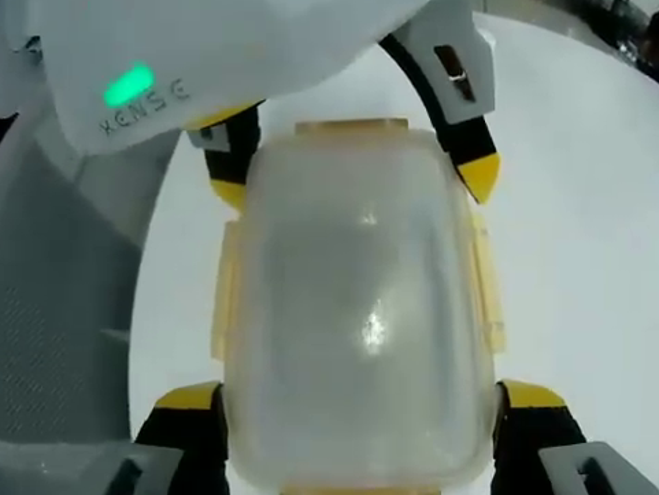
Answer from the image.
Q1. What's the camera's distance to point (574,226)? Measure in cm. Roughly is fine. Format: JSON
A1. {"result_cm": 18}

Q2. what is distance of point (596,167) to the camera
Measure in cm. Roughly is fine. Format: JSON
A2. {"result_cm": 20}

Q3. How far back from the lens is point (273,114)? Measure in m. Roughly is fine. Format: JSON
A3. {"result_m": 0.26}

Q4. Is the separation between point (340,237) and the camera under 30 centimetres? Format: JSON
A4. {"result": true}

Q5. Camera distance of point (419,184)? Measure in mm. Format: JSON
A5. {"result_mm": 120}

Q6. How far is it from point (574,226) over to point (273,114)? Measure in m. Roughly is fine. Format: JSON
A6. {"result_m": 0.30}

